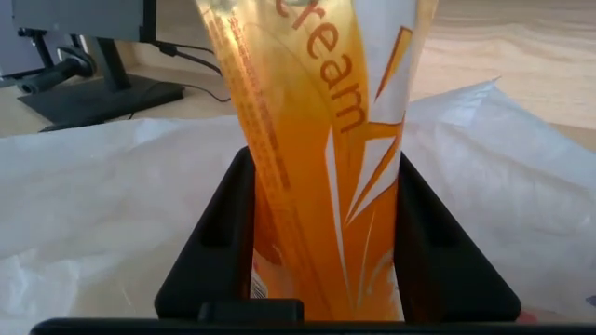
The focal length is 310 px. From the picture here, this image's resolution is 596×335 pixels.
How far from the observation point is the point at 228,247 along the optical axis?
78mm

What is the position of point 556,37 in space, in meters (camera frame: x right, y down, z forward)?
(0.259, -0.135, 0.299)

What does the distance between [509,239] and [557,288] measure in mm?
26

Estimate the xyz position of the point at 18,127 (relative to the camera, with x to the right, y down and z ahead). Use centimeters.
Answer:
(-36.2, -5.9, 38.8)

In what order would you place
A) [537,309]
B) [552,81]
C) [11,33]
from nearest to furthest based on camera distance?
1. [537,309]
2. [552,81]
3. [11,33]

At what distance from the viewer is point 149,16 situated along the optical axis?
299mm

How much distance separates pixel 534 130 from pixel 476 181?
3.7 centimetres

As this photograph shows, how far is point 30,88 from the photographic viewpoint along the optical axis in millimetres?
533

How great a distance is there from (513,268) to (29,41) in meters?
1.172

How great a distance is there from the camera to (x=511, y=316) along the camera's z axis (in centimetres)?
6.2

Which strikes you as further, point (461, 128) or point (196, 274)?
point (461, 128)

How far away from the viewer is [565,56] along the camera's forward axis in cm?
30.1

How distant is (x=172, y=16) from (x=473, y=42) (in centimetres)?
52.1

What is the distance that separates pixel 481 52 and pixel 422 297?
1.180 feet

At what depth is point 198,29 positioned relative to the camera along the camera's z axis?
1.815 feet

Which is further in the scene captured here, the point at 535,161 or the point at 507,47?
the point at 507,47

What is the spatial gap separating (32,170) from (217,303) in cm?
31.1

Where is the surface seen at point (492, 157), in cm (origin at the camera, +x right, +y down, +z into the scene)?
(10.2, -0.8, 15.8)

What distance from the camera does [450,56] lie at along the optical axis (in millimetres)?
358

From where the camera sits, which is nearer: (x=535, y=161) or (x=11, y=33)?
(x=535, y=161)

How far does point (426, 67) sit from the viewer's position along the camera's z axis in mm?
380

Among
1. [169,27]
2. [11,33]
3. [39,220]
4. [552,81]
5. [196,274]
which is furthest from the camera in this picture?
[11,33]

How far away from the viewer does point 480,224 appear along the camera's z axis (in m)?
0.159
